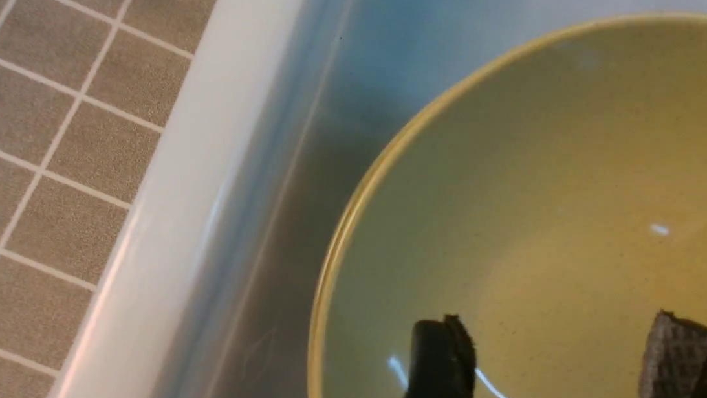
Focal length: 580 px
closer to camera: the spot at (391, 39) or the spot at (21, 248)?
the spot at (21, 248)
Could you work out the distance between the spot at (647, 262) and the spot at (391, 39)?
166 millimetres
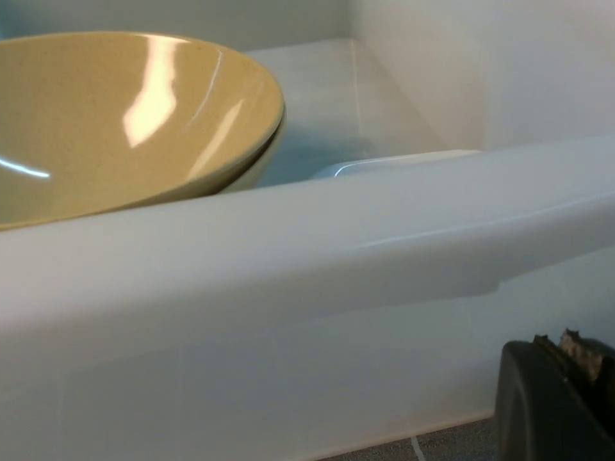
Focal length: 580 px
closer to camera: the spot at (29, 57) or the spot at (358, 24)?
the spot at (29, 57)
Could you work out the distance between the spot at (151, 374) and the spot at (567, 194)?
115 millimetres
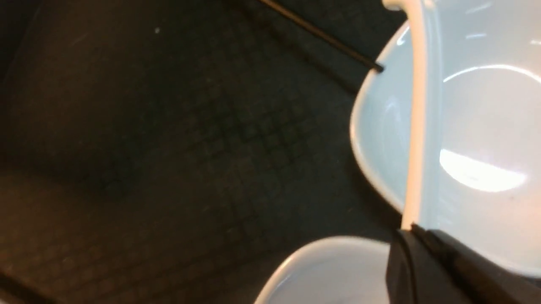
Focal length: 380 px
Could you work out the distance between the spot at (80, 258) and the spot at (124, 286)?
35 millimetres
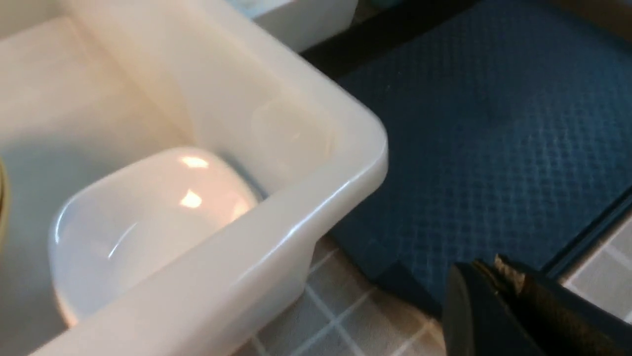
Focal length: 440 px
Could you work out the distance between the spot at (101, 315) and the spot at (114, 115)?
322 millimetres
